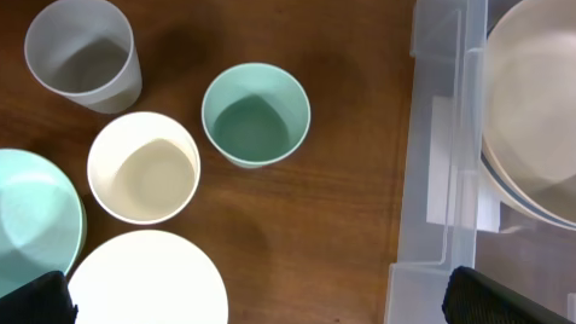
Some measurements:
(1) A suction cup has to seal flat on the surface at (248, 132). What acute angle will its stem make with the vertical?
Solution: about 2 degrees
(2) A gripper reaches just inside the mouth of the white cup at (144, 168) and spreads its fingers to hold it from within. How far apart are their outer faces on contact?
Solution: about 2.8 inches
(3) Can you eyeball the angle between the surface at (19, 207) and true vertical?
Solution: about 87 degrees
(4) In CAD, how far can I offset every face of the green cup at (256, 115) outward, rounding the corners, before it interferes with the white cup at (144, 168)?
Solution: about 0.5 inches
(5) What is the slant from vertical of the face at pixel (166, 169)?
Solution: about 85 degrees
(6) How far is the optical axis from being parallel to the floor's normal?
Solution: about 13 degrees
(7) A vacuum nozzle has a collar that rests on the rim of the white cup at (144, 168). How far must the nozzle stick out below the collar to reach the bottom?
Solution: about 3.2 inches
